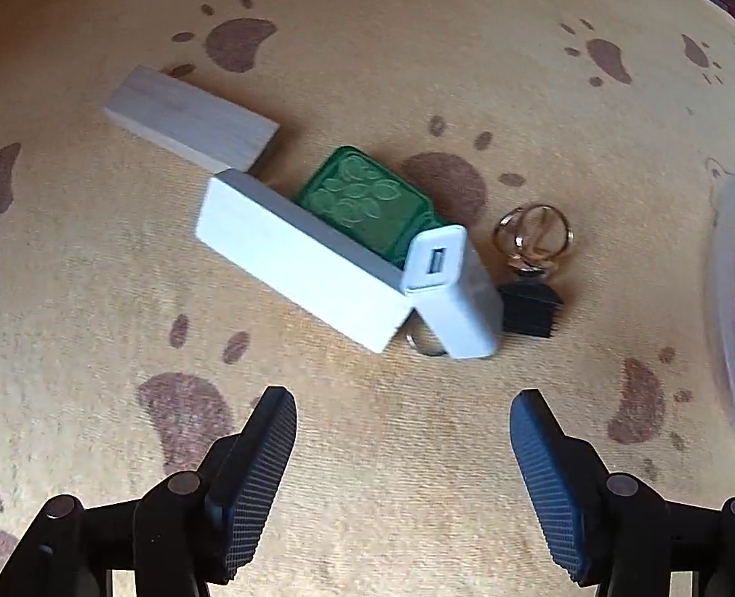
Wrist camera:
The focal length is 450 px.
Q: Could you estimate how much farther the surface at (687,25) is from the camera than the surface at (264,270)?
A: 5.0 in
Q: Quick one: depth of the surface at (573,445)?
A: 3.4 in
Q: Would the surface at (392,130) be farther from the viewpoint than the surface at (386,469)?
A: yes
